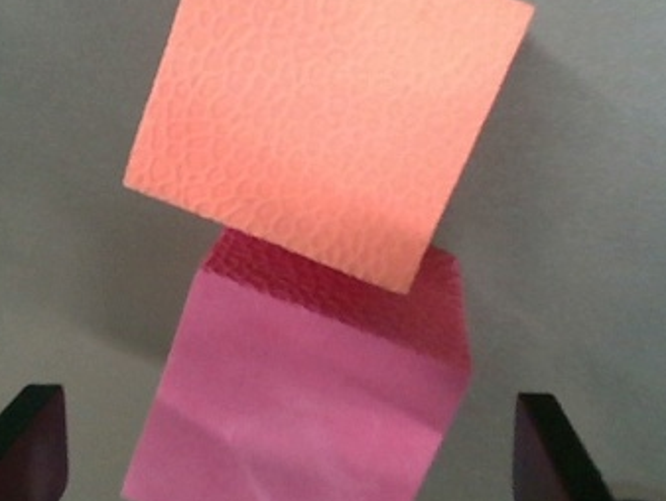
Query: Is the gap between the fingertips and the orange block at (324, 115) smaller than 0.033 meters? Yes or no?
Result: No.
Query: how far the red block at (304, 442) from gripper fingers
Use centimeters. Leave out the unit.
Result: 0.6
